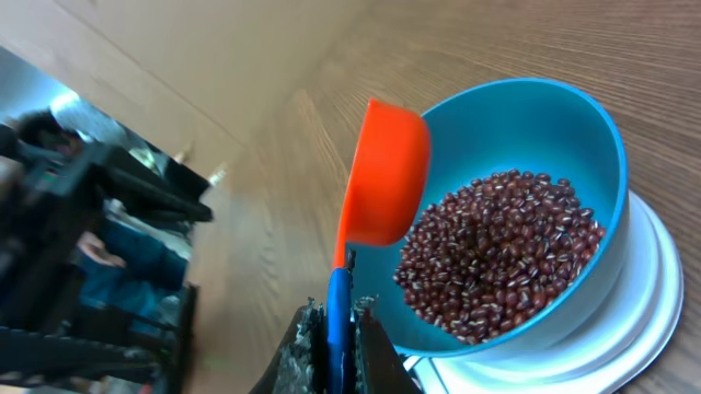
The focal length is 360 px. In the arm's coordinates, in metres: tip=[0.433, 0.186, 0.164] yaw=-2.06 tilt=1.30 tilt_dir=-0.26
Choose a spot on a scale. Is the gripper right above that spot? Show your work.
Scale: pixel (595, 360)
Where the gripper would land: below the picture
Error right in the picture ≈ 0.039 m
Error up in the picture ≈ 0.022 m
Picture right, in the arm's axes = (cos(yaw), sin(yaw)) = (cos(-2.06), sin(-2.06)) = (-0.470, -0.883)
Picture up, in the arm's axes = (-sin(yaw), cos(yaw)) = (0.883, -0.470)
Move = error right × picture right + error up × picture up = 0.039 × (-0.470, -0.883) + 0.022 × (0.883, -0.470) = (0.001, -0.045) m
Target = tip + move = (0.433, 0.186) + (0.001, -0.045) = (0.434, 0.141) m
Distance to move = √(0.001² + (-0.045)²) = 0.045 m
Lined up (within 0.02 m)? 0.045 ≥ 0.02, so no
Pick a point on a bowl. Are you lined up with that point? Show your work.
Bowl: pixel (524, 124)
Where the gripper would land: below the picture
Error right in the picture ≈ 0.064 m
Error up in the picture ≈ 0.146 m
Picture right, in the arm's axes = (cos(yaw), sin(yaw)) = (cos(-2.06), sin(-2.06)) = (-0.470, -0.883)
Picture up, in the arm's axes = (-sin(yaw), cos(yaw)) = (0.883, -0.470)
Move = error right × picture right + error up × picture up = 0.064 × (-0.470, -0.883) + 0.146 × (0.883, -0.470) = (0.099, -0.125) m
Target = tip + move = (0.433, 0.186) + (0.099, -0.125) = (0.532, 0.061) m
Distance to move = √(0.099² + (-0.125)²) = 0.159 m
Lined up (within 0.02 m)? 0.159 ≥ 0.02, so no
